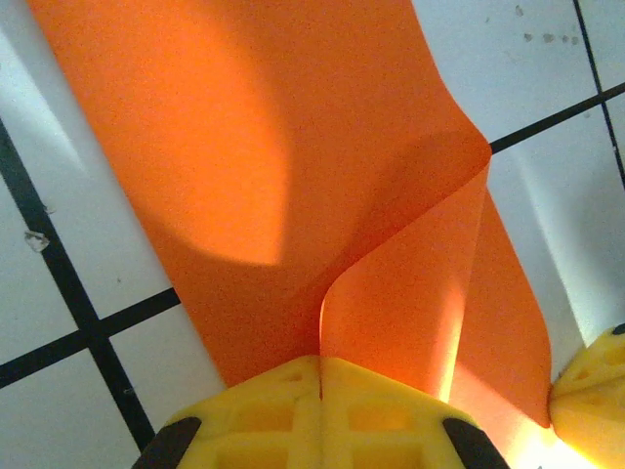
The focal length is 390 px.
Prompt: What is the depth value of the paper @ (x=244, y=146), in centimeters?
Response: 9.1

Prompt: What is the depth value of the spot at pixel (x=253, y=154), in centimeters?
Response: 9.2

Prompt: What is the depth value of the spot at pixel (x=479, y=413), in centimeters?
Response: 12.1

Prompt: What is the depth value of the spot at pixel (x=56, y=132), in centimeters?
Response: 7.5

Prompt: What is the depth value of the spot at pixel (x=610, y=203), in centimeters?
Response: 15.9

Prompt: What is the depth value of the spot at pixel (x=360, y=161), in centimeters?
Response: 10.5

